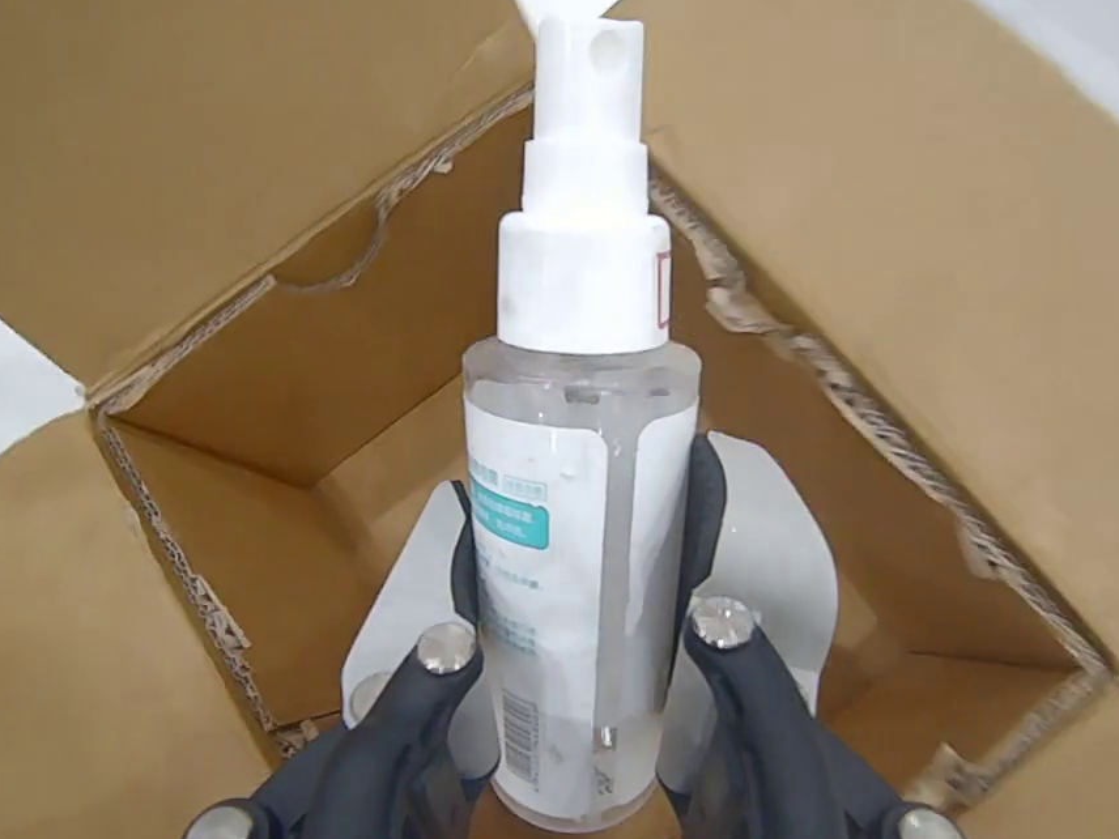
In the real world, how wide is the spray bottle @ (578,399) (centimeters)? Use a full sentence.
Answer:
Measured across, the spray bottle @ (578,399) comes to 3.7 cm.
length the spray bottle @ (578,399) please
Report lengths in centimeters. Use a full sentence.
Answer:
The estimate for the length of the spray bottle @ (578,399) is 14.1 cm.
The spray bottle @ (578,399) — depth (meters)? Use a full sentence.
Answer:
The distance between the lens and the spray bottle @ (578,399) is 0.094 m.
